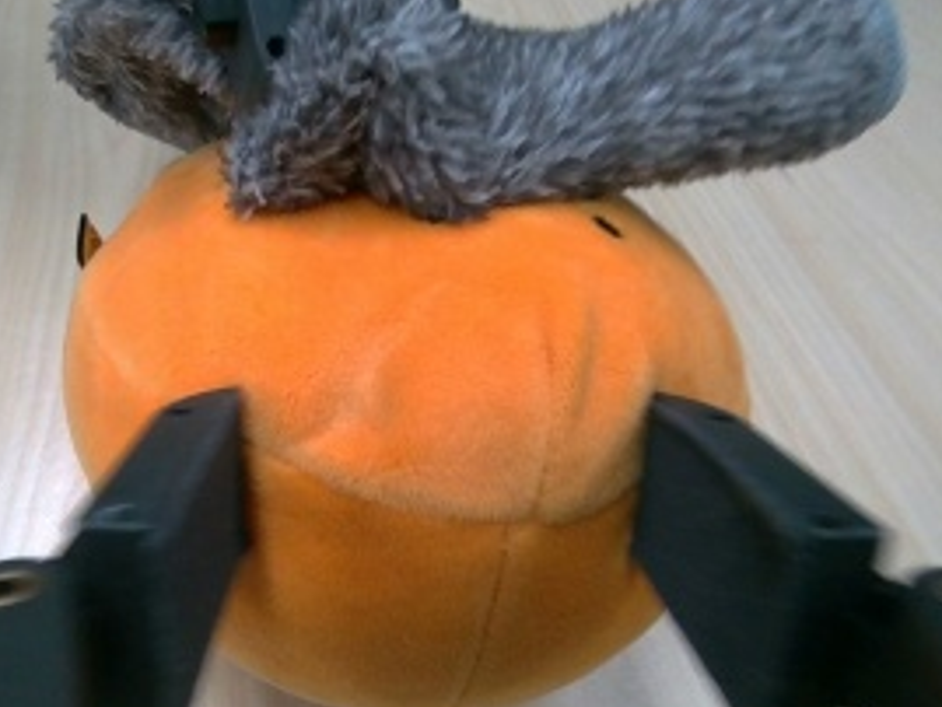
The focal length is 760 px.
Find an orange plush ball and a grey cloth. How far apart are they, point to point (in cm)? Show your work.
Orange plush ball: pixel (449, 358), depth: about 8.7 cm
Grey cloth: pixel (439, 110), depth: about 9.2 cm
Difference in the image plane: about 3.0 cm
Depth difference = 9.2 - 8.7 = 0.5 cm
Straight-line distance = sqrt(difference in the image plane^2 + depth difference^2) = sqrt(3.0^2 + 0.5^2) = 3.0 cm
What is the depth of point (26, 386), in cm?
20.4
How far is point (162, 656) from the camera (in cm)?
6.7
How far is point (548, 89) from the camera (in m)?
0.097
